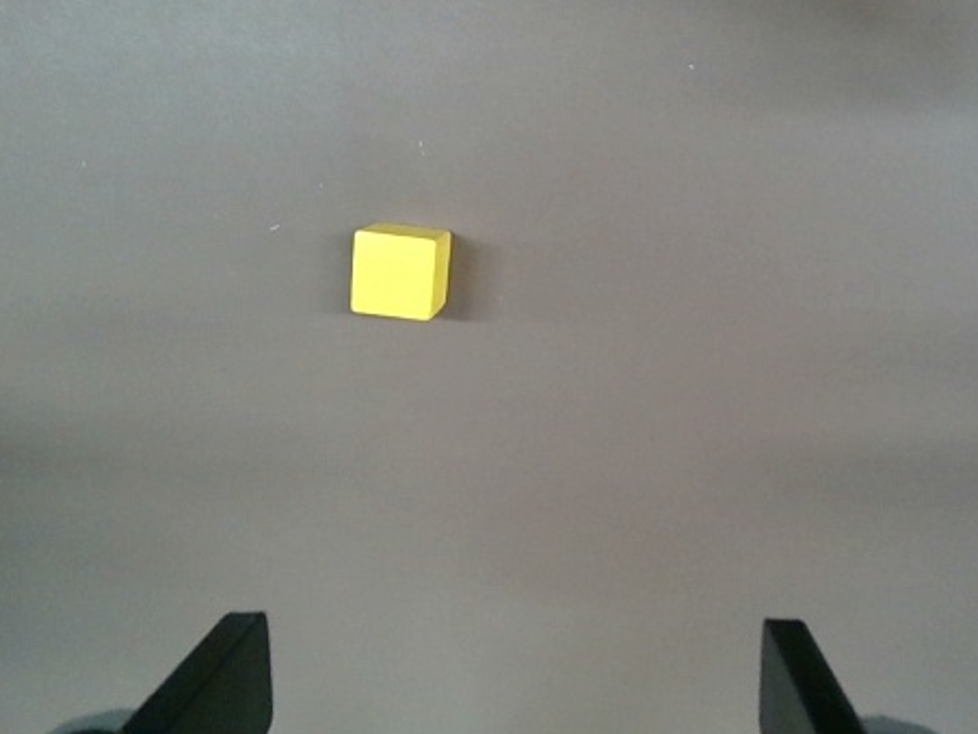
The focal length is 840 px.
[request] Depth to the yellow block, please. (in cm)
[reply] 49.3 cm
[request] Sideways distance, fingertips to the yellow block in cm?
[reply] 9.3 cm to the left
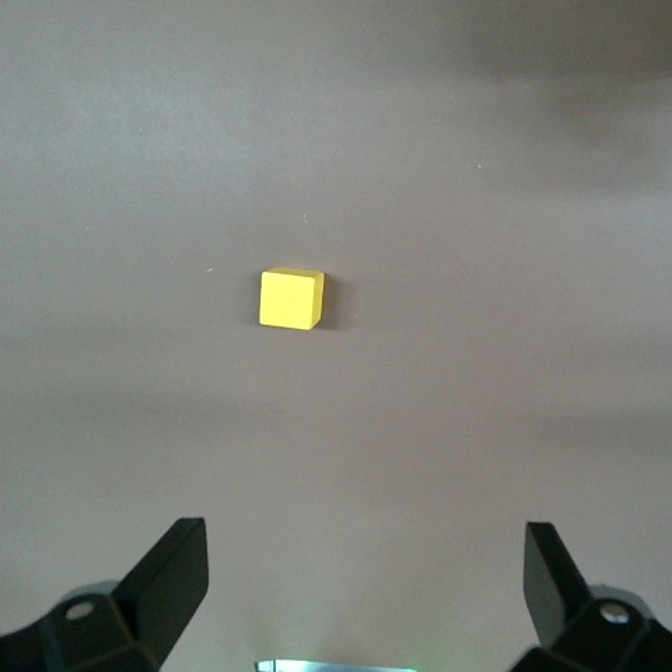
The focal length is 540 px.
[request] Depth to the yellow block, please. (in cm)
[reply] 49.4 cm
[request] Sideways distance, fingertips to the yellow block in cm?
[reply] 9.3 cm to the left
